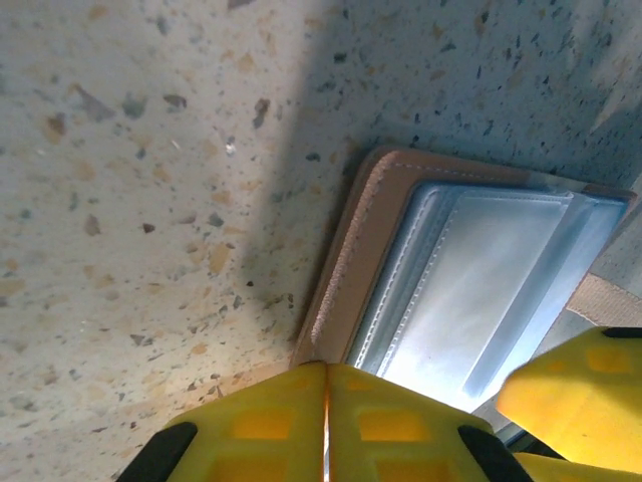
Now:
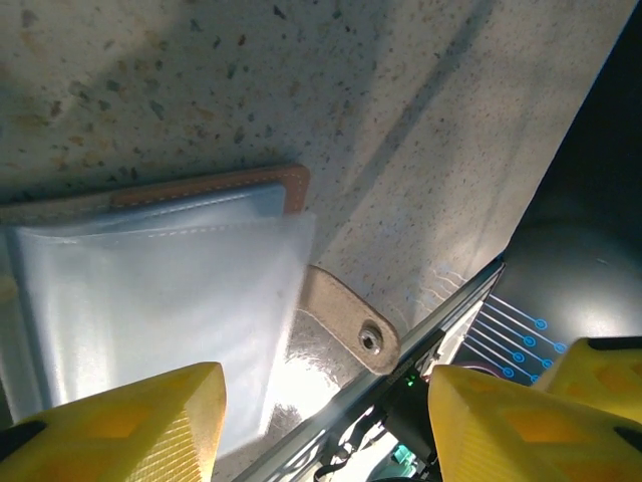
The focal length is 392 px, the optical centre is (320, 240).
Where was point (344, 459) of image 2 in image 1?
out of view
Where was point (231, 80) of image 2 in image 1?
[638, 140]
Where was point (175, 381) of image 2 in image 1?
on the gripper
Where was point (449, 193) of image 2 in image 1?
out of view
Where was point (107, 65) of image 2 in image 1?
[621, 123]
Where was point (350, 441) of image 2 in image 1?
out of view
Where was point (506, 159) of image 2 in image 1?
out of view
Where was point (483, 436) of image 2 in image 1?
on the gripper
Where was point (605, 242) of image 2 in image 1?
out of view
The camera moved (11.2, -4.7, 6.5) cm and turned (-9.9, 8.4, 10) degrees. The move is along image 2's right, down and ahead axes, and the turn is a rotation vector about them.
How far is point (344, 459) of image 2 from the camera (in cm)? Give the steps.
Same point in image 1: out of view, so can't triangulate
Depth by eye ≈ 35.8 cm
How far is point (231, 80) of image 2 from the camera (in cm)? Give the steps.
Same point in image 1: (638, 140)
Lens distortion: small
Corrected for the turn = (638, 140) rotated by (9.9, -8.4, -10) degrees = (544, 29)
Shift in x = 544 − 231 = 313 px
Pixels from centre = 544 − 320 = 224 px
Depth = (focal length × move right − pixels from centre × move ahead) ÷ shift = (392 × 11.2 − 224 × 6.5) ÷ 313 = (4390.4 − 1456) ÷ 313 = 2934.4 ÷ 313 = 9.4 cm
